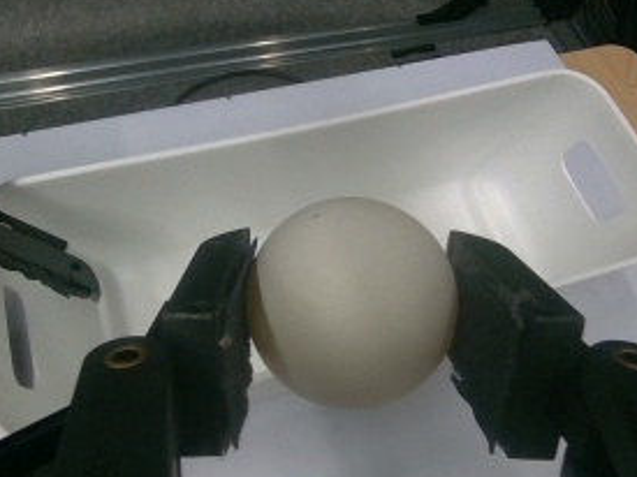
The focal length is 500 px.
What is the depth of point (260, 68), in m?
1.205
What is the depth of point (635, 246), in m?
0.224
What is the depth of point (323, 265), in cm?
8.6
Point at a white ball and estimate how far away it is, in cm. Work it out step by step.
Position in the image: (350, 281)
Endpoints: (339, 406), (364, 199)
Apparent size = sqrt((364 - 339)^2 + (406 - 199)^2) = 209 px
Physical size ≈ 3.8 cm
Depth = focal length * physical size / apparent size = 500 * 3.8 / 209 = 9.1 cm
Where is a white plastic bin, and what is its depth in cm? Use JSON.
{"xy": [513, 158], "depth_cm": 28.9}
